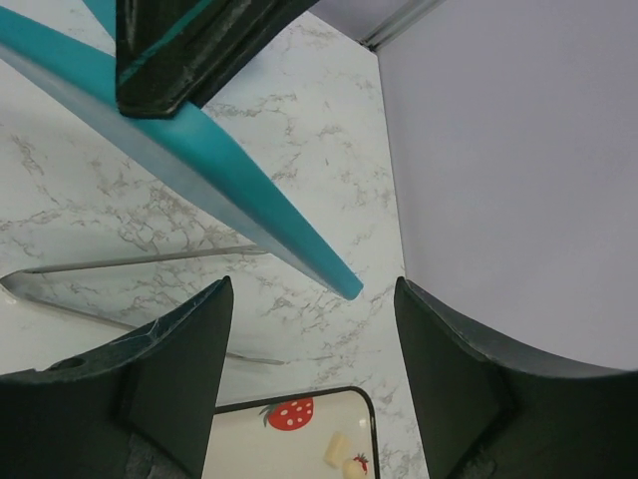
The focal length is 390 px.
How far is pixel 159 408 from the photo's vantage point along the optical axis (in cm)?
8.3

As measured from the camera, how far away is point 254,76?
55.8cm

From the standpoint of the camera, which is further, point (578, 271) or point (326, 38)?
point (326, 38)

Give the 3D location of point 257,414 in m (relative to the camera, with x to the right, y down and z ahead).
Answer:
(-0.066, 0.194, 0.433)

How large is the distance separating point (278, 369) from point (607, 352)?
1.340 feet

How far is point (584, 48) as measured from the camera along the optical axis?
0.536m

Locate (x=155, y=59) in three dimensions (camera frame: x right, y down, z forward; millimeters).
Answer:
(-36, -40, 85)

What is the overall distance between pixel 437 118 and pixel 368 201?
0.665ft

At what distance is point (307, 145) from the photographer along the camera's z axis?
1.961 feet

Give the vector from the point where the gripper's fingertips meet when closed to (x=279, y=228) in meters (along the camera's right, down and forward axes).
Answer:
(-0.011, -0.025, -0.016)

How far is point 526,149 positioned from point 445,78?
0.212 m

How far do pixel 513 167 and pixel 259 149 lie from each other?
1.254 ft

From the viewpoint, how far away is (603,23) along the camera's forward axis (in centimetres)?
52.3

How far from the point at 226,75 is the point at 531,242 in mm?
572

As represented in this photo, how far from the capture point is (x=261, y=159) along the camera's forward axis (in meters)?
0.531

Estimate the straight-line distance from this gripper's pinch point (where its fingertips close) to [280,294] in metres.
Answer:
0.355

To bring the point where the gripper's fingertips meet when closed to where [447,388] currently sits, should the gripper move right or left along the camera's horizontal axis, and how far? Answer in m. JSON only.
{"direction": "right", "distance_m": 0.033}

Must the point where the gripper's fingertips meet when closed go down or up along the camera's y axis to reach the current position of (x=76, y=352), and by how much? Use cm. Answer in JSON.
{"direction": "down", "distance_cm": 7.7}

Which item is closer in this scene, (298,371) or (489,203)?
(298,371)

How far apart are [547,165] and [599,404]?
602 millimetres

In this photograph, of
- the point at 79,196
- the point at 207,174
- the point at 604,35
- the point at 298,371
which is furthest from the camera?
the point at 604,35

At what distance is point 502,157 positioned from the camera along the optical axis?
1.980ft

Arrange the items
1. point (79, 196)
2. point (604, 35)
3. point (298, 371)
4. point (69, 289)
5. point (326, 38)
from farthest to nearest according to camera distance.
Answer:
point (326, 38)
point (604, 35)
point (298, 371)
point (79, 196)
point (69, 289)

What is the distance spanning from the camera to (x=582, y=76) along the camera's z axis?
53.3 centimetres

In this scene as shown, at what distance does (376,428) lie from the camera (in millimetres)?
537

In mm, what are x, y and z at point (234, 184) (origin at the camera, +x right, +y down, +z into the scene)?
(-23, -15, 107)

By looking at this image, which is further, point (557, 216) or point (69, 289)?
point (557, 216)
